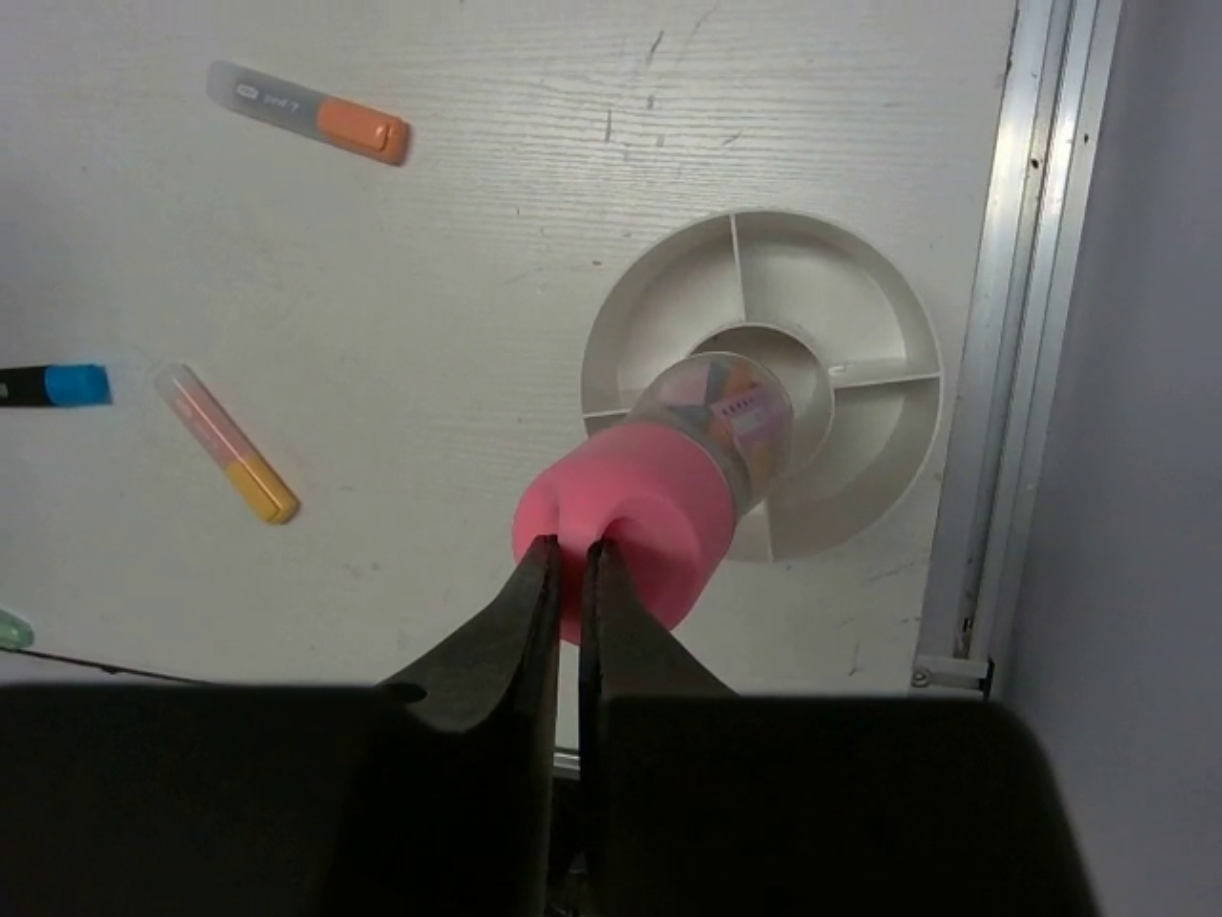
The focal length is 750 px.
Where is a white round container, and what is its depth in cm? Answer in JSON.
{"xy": [632, 316], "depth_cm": 34.8}
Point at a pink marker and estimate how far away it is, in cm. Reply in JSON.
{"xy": [632, 526], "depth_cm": 14.6}
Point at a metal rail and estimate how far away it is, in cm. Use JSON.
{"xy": [1041, 287], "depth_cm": 37.8}
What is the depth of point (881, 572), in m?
0.409
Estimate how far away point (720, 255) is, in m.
0.340
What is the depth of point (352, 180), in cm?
42.1
